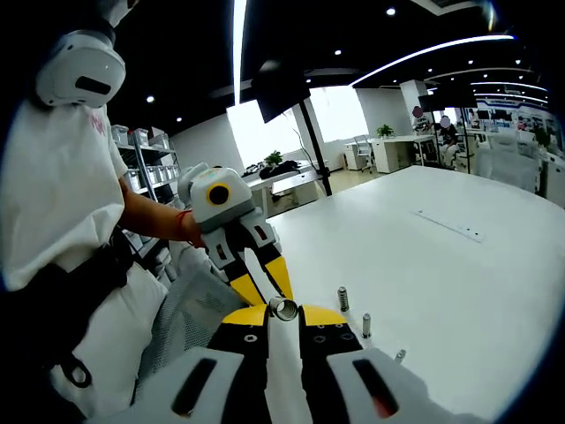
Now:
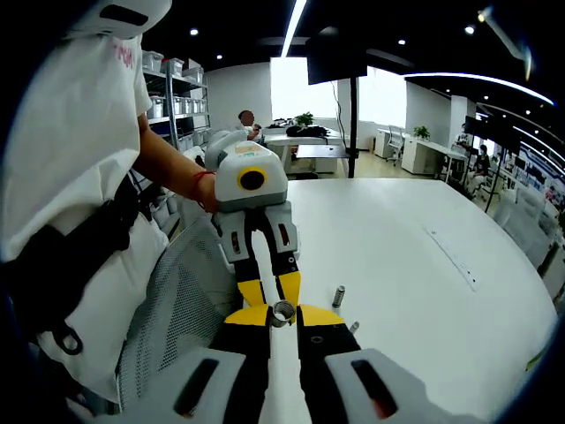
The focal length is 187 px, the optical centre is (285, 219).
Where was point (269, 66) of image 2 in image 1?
[227, 117]
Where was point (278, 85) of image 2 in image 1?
[240, 133]
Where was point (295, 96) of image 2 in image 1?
[258, 139]
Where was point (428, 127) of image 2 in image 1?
[389, 124]
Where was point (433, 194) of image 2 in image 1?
[412, 180]
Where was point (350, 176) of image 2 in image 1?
[329, 194]
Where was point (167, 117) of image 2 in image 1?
[145, 188]
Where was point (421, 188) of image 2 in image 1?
[397, 179]
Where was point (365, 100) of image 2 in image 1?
[324, 121]
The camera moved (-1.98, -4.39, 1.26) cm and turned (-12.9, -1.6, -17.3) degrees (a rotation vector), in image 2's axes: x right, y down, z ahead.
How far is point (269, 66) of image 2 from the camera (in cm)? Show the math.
In image 1: (227, 117)
Lens distortion: too large to triangulate
Estimated depth ≈ 337.2 cm
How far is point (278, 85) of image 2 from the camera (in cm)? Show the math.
In image 1: (240, 133)
Lens distortion: too large to triangulate
Estimated depth ≈ 363.4 cm
